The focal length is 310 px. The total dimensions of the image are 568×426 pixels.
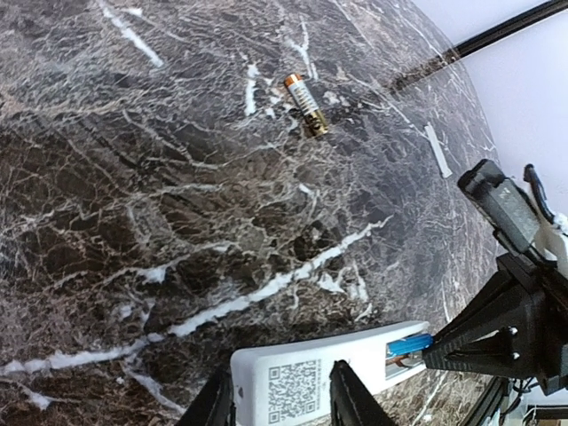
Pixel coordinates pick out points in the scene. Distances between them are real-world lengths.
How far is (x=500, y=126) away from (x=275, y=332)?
2.697 feet

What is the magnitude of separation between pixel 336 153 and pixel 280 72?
6.5 cm

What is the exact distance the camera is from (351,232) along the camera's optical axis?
0.614 ft

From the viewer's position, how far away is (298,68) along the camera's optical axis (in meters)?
0.20

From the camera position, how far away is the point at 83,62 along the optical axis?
0.360ft

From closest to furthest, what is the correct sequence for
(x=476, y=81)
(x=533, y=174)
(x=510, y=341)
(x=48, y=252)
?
(x=48, y=252) < (x=533, y=174) < (x=510, y=341) < (x=476, y=81)

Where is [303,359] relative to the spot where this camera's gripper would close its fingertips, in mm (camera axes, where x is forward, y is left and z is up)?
(28, -9, -8)

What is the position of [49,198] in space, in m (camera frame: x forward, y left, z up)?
(0.094, 0.087, 0.006)

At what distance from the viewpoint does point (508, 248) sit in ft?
0.45

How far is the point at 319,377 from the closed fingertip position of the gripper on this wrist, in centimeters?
4.0

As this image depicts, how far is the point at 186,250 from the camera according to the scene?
124 millimetres

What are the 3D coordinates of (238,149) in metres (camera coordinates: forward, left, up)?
(0.151, 0.019, 0.033)

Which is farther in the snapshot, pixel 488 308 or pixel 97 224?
pixel 488 308

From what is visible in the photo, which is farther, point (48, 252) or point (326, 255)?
point (326, 255)

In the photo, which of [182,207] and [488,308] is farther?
[488,308]

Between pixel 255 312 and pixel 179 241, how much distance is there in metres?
0.05

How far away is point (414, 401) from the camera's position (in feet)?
0.64

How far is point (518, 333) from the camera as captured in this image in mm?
133

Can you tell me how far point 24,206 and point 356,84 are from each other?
0.24m

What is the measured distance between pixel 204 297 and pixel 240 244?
0.100ft

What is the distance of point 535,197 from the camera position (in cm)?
12.0

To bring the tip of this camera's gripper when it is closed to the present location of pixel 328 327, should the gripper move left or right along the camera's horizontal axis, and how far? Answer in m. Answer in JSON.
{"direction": "right", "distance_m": 0.027}

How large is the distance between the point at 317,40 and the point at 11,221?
23.8 cm

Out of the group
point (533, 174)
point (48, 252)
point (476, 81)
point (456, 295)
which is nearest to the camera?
point (48, 252)

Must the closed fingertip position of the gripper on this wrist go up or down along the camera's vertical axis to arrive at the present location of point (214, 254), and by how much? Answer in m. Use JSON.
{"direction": "up", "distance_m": 0.036}

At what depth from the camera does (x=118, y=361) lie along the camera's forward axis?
0.10 meters

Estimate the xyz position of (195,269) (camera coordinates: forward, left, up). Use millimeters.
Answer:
(125, 34, -23)
